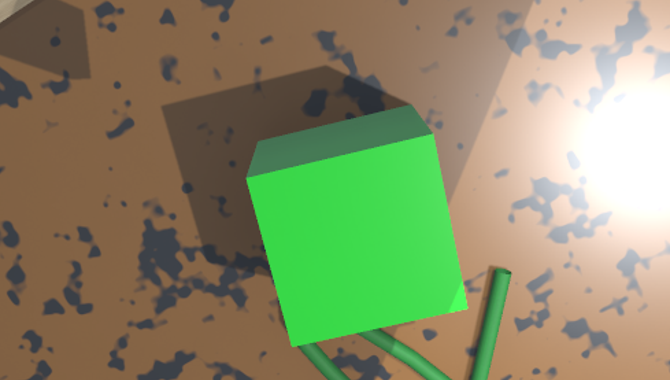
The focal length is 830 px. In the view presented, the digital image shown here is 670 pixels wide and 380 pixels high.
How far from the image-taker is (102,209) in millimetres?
266

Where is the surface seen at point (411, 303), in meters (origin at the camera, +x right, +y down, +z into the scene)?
(0.021, 0.031, 0.224)

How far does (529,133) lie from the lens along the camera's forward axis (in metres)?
0.264

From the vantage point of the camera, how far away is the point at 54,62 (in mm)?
254

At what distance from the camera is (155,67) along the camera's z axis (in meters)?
0.256

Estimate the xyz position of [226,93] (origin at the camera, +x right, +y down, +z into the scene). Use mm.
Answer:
(-33, -30, 258)

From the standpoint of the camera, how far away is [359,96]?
0.851ft

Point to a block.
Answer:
[356, 225]

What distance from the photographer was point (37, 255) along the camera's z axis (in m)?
0.270

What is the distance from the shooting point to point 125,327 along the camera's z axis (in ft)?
0.908

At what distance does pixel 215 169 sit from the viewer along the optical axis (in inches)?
10.39
